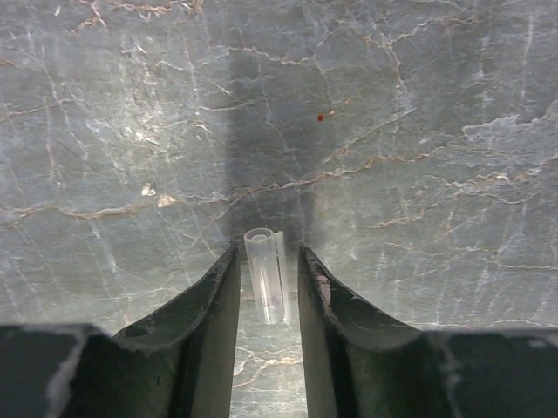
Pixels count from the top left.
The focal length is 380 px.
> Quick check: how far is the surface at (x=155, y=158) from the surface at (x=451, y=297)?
13.7 cm or so.
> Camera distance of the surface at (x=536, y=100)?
That's 13.4 cm.
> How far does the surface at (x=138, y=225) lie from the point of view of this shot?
14.3 cm.
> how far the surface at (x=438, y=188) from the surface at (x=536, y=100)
About 4.4 cm.
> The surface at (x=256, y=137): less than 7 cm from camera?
no
